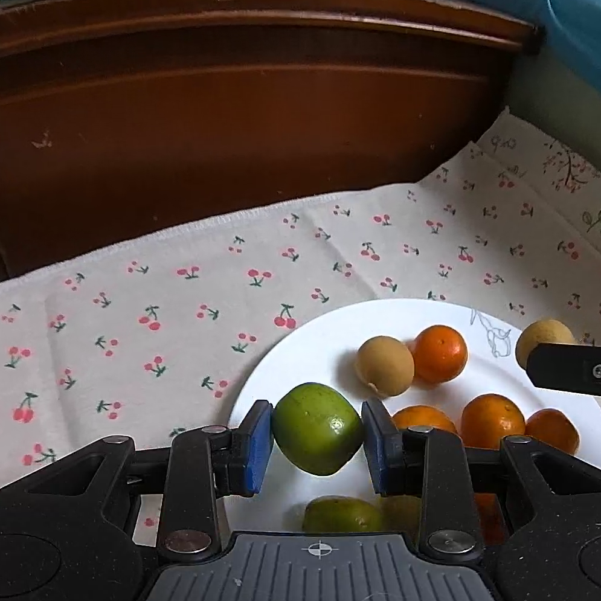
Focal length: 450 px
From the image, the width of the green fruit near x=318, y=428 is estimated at 2.9 cm.
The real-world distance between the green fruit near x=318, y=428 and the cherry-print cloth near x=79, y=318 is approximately 17.1 cm.
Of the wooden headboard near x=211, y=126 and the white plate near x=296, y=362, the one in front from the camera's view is the white plate.
